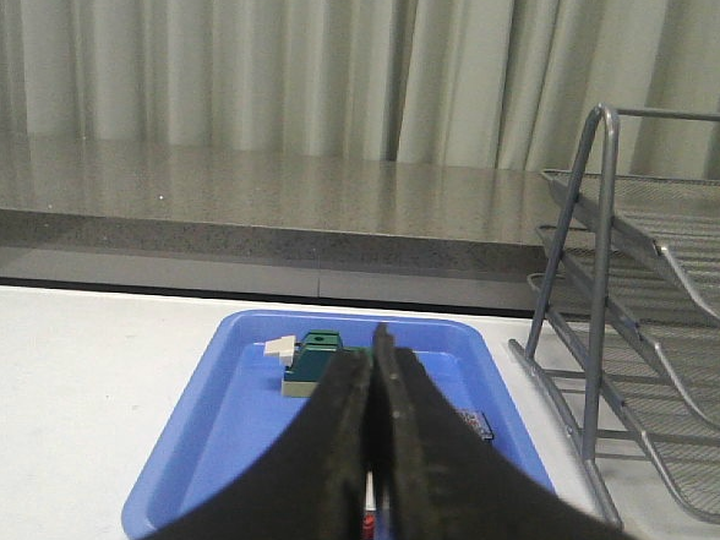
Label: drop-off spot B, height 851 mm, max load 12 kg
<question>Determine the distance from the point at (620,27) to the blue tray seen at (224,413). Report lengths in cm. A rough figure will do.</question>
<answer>117 cm</answer>
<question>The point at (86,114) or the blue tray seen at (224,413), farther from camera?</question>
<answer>the point at (86,114)</answer>
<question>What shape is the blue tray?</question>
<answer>Rectangular with rounded corners</answer>
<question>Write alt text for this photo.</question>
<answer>A gripper reaches over a blue tray holding a few small parts, with a wire rack beside it and a curtain behind.</answer>
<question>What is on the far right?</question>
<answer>It's a grey metal wire rack with several tiers.</answer>
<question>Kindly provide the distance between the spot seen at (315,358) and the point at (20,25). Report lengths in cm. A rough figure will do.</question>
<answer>110 cm</answer>
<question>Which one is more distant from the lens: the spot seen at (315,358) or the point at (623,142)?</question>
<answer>the point at (623,142)</answer>
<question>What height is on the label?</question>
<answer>851 mm</answer>
